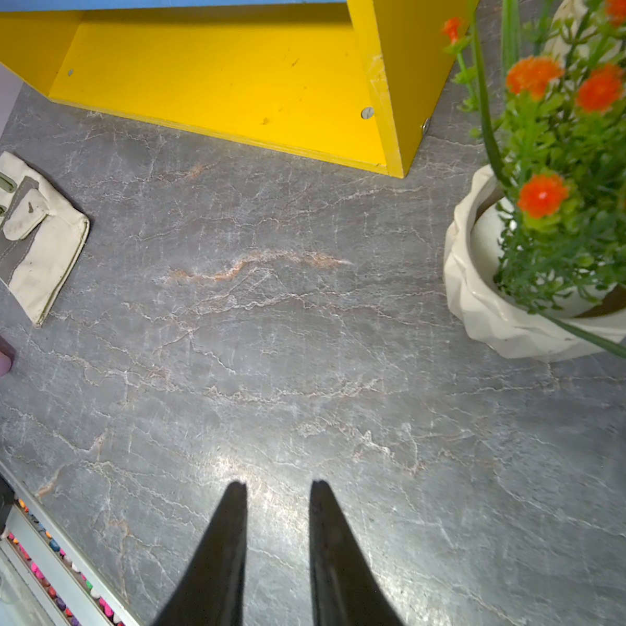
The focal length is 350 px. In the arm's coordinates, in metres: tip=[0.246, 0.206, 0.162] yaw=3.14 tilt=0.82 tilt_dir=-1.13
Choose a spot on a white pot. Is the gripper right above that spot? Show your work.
White pot: at (519, 333)
Spot straight below the gripper: (373, 447)
Offset right in the picture ≈ 0.077 m
Offset up in the picture ≈ 0.053 m
Picture right, in the arm's axes = (cos(yaw), sin(yaw)) = (cos(3.14), sin(3.14)) = (-1.000, 0.002)
Picture up, in the arm's axes = (-sin(yaw), cos(yaw)) = (-0.002, -1.000)
Move = offset right * picture right + offset up * picture up = 0.077 * (-1.000, 0.002) + 0.053 * (-0.002, -1.000) = (-0.077, -0.053) m
New position = tip + move = (0.246, 0.206) + (-0.077, -0.053) = (0.169, 0.153) m
Distance to move = sqrt((-0.077)^2 + (-0.053)^2) = 0.093 m
Lined up (within 0.02 m)? 0.093 >= 0.02, so no
